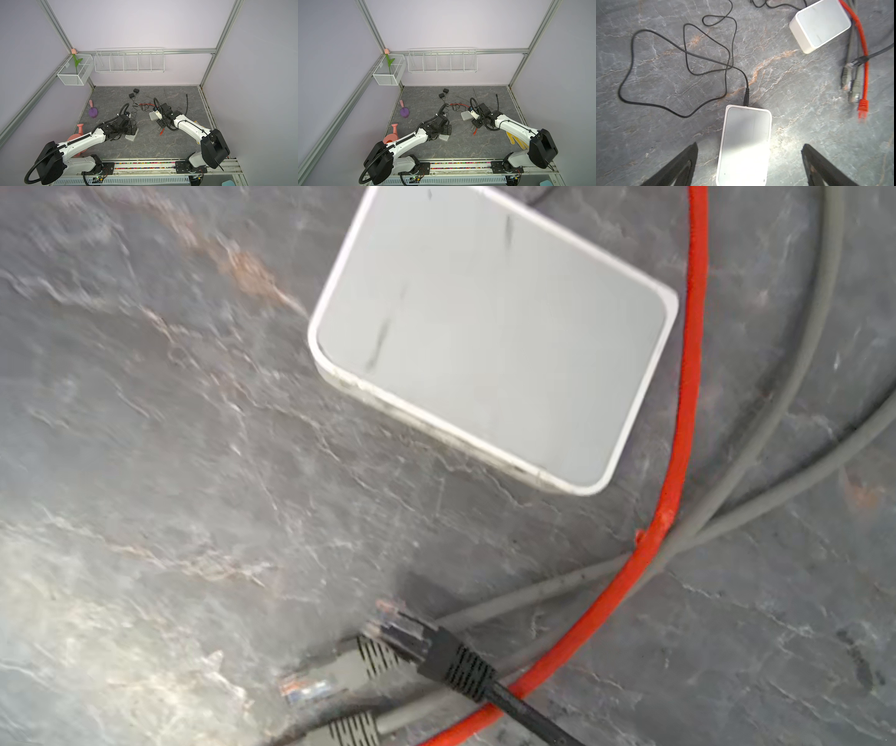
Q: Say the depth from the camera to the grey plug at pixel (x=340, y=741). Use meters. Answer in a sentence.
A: Measured from the camera, the grey plug at pixel (x=340, y=741) is 0.168 m away.
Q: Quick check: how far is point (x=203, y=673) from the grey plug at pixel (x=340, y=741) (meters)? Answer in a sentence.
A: The segment joining point (x=203, y=673) and the grey plug at pixel (x=340, y=741) has a length of 0.051 m.
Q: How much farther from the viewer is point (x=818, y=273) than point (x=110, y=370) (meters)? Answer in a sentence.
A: The depth offset of point (x=818, y=273) relative to point (x=110, y=370) is 0.049 m.
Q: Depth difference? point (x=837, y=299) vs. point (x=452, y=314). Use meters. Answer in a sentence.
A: The camera's distance to point (x=837, y=299) is greater than its distance to point (x=452, y=314) by 0.051 m.
